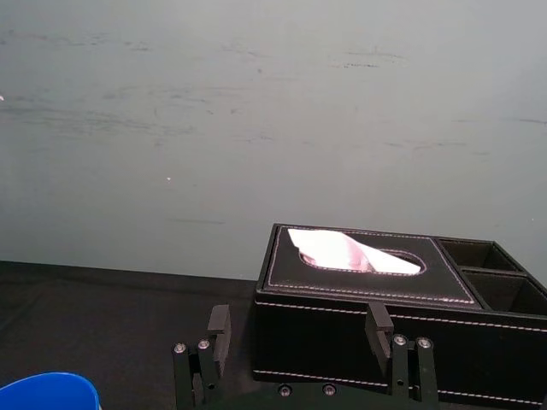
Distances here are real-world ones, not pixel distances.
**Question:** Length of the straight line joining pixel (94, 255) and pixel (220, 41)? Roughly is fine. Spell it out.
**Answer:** Fifty-four centimetres

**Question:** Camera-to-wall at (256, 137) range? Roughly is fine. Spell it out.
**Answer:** Sixty-two centimetres

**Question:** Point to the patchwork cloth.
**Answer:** Patchwork cloth not found

